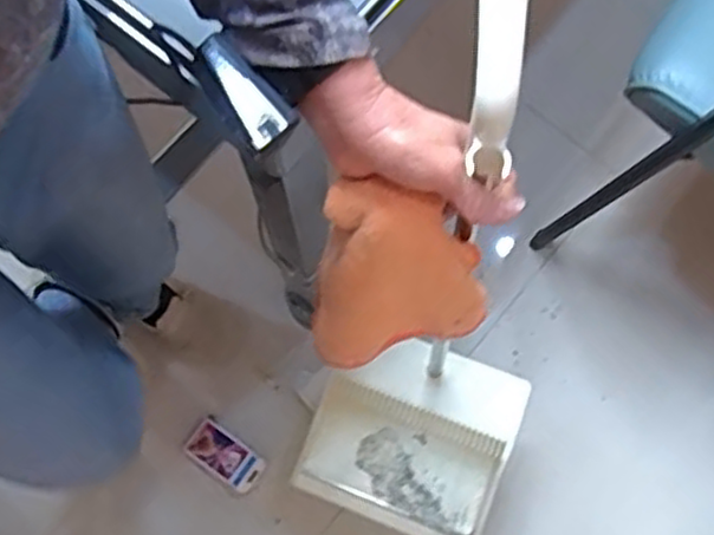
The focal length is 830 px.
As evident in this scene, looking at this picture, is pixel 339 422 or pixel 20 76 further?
pixel 339 422

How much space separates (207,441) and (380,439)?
30.3cm

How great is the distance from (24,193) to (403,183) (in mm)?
284

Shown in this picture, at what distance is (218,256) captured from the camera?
4.441 feet

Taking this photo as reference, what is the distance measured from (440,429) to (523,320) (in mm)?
339

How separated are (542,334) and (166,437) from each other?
62.2 cm

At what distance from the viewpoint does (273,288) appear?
1363 mm

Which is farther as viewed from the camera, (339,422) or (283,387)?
(283,387)

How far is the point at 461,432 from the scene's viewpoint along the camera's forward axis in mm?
1084

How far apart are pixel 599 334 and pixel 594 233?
172 mm

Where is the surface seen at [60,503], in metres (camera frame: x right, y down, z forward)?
(-0.438, 0.350, 1.234)

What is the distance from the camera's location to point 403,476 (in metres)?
1.14

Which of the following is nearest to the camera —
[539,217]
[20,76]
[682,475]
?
[20,76]

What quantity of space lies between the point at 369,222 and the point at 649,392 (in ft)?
3.09

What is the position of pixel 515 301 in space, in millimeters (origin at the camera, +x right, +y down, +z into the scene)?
(264, 57, 1379)

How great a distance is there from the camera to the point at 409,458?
3.774ft

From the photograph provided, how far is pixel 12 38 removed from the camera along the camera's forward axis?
0.32 m

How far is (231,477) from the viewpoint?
1.29 meters

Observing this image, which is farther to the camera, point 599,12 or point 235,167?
point 599,12

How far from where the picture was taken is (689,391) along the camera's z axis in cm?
132.8

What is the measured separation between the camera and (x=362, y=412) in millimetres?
1118

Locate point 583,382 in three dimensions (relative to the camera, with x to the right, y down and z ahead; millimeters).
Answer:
(363, 184, 1330)

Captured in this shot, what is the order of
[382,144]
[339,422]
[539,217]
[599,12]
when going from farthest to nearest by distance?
1. [599,12]
2. [539,217]
3. [339,422]
4. [382,144]
